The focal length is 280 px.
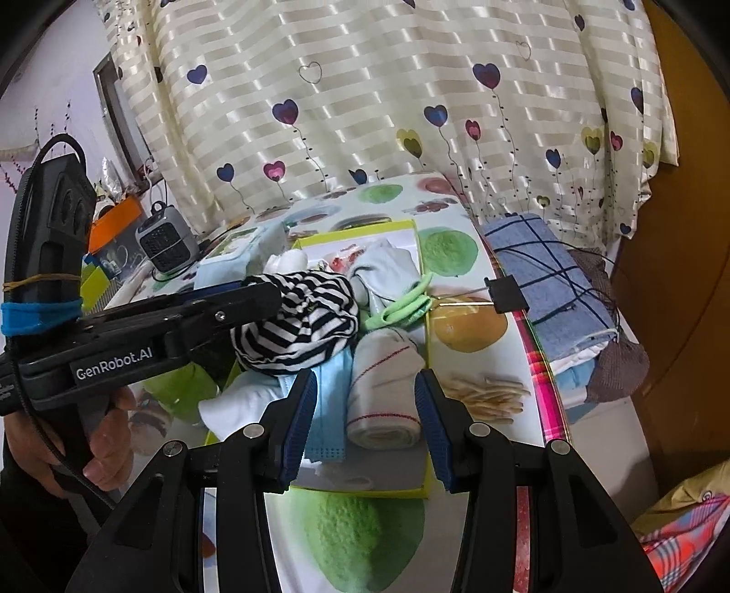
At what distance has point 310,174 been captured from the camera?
606 mm

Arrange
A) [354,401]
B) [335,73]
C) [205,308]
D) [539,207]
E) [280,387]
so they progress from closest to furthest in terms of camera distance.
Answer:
1. [205,308]
2. [354,401]
3. [280,387]
4. [335,73]
5. [539,207]

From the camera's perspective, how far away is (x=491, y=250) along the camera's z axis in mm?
302

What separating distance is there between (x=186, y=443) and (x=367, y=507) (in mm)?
176

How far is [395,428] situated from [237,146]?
0.664m

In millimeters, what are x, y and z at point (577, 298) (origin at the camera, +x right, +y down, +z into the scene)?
(411, -15, 424)

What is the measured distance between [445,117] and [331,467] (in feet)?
1.883

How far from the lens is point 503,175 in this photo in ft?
1.823

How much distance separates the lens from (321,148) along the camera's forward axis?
0.564 m

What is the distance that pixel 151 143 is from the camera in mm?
462

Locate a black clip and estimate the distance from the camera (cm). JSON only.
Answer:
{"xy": [507, 294], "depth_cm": 24.1}

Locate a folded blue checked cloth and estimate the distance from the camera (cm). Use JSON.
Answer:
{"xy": [548, 283], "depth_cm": 46.2}

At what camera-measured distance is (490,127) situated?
1.596 feet

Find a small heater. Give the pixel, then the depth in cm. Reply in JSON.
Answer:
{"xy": [167, 241], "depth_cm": 45.1}

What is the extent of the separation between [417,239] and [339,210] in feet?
0.736

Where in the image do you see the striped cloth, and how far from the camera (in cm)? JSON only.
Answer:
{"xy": [297, 328], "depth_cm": 17.1}

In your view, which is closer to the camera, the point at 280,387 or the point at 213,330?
the point at 213,330

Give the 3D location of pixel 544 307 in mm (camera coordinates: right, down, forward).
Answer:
(333, 3, 438)

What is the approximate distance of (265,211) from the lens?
607 mm

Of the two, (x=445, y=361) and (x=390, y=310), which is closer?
(x=390, y=310)

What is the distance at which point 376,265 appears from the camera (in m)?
0.211
